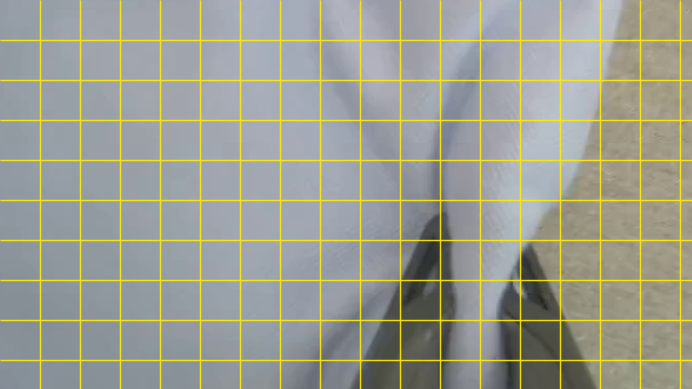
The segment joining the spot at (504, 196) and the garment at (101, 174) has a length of 12 cm.
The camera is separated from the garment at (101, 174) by 16 cm.
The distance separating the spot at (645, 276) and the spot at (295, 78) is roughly 11 cm.
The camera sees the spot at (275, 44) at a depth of 15 cm.
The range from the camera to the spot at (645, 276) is 14 cm.
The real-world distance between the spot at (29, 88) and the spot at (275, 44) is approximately 7 cm.
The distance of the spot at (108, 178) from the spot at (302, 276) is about 6 cm.
